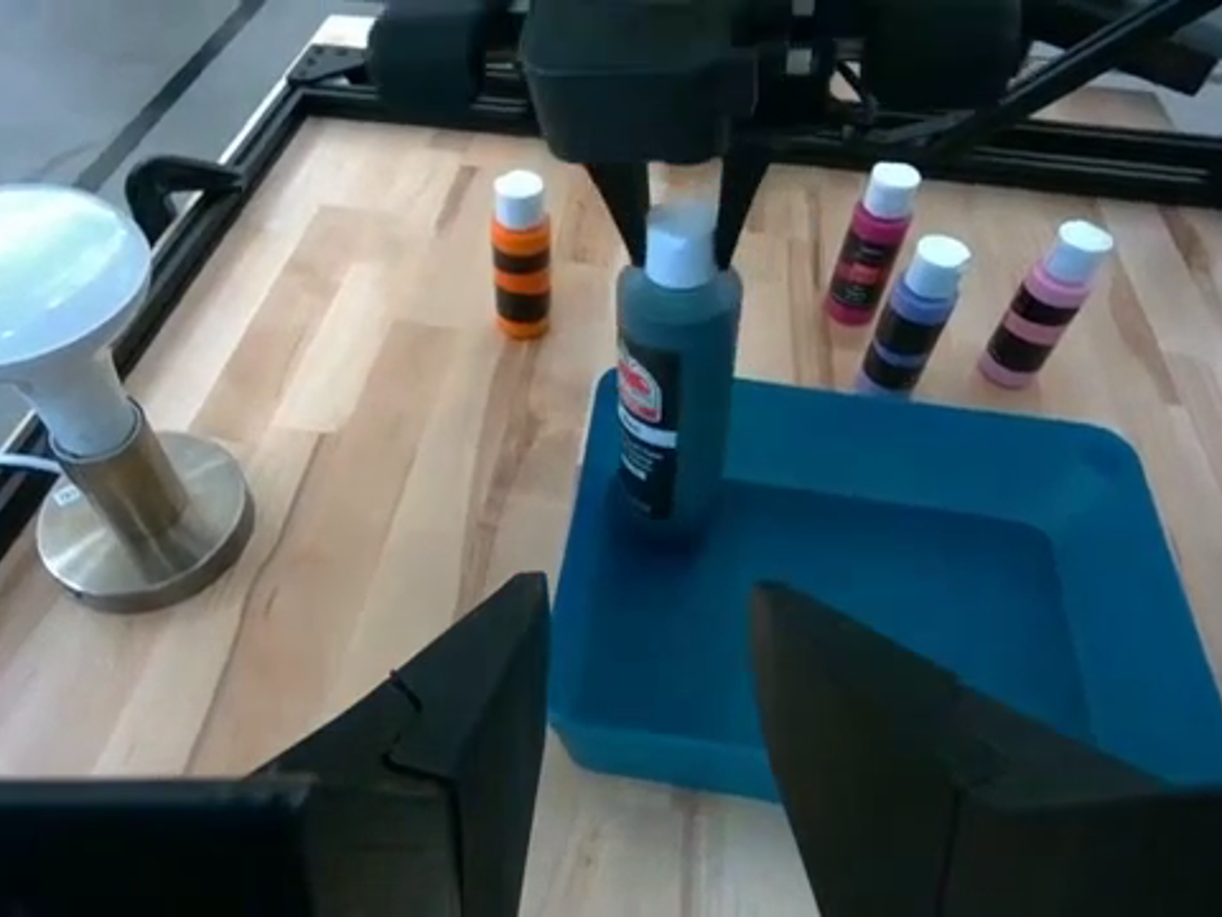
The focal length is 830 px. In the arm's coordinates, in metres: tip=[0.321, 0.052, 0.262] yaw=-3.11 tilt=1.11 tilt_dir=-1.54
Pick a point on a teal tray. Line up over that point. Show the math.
Teal tray: at (950, 551)
Where the gripper would land: below the image
Error right in the image ~ 0.184 m
Error up in the image ~ 0.200 m
Image right, in the arm's axes = (cos(yaw), sin(yaw)) = (cos(-3.11), sin(-3.11)) = (-1.000, -0.032)
Image up, in the arm's axes = (-sin(yaw), cos(yaw)) = (0.032, -1.000)
Move = error right * image right + error up * image up = 0.184 * (-1.000, -0.032) + 0.200 * (0.032, -1.000) = (-0.178, -0.206) m
New position = tip + move = (0.321, 0.052) + (-0.178, -0.206) = (0.143, -0.154) m
Distance to move = sqrt((-0.178)**2 + (-0.206)**2) = 0.272 m
Lined up to begin with (within 0.02 m)? 0.272 >= 0.02, so no
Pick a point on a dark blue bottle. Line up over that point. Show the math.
Dark blue bottle: at (668, 406)
Where the gripper would land: below the image
Error right in the image ~ 0.028 m
Error up in the image ~ 0.187 m
Image right, in the arm's axes = (cos(yaw), sin(yaw)) = (cos(-3.11), sin(-3.11)) = (-1.000, -0.032)
Image up, in the arm's axes = (-sin(yaw), cos(yaw)) = (0.032, -1.000)
Move = error right * image right + error up * image up = 0.028 * (-1.000, -0.032) + 0.187 * (0.032, -1.000) = (-0.022, -0.188) m
New position = tip + move = (0.321, 0.052) + (-0.022, -0.188) = (0.299, -0.136) m
Distance to move = sqrt((-0.022)**2 + (-0.188)**2) = 0.189 m
Lined up to begin with (within 0.02 m)? 0.189 >= 0.02, so no
